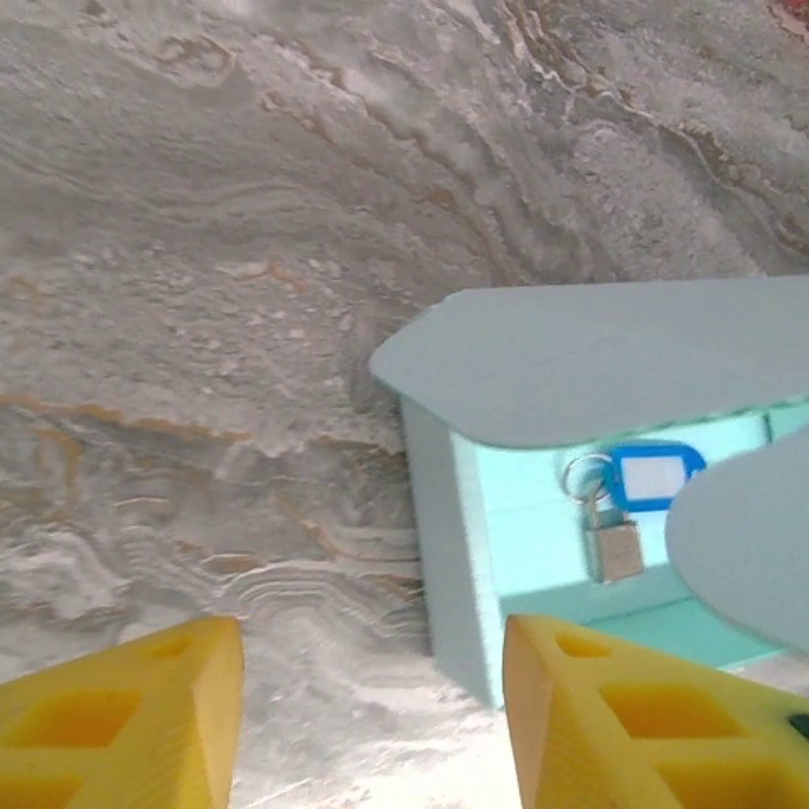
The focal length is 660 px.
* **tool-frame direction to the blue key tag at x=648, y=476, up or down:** Down.
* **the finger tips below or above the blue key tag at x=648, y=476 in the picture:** Below.
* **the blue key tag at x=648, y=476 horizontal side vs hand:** Right.
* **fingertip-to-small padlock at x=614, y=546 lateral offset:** Right 3.2 inches.
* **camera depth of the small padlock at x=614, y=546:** 8.5 inches.
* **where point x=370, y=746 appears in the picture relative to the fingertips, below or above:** Below.
